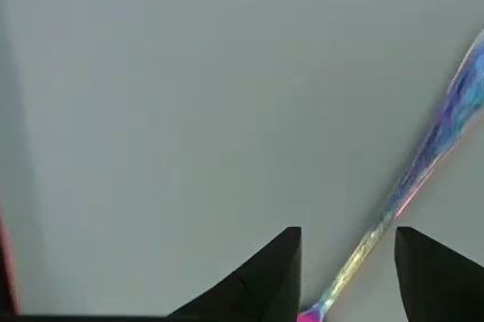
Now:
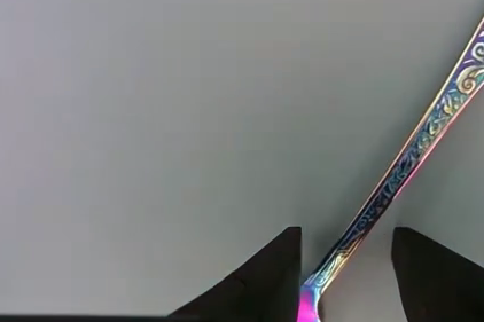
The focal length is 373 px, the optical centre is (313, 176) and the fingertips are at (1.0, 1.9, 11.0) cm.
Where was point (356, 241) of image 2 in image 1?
[357, 263]
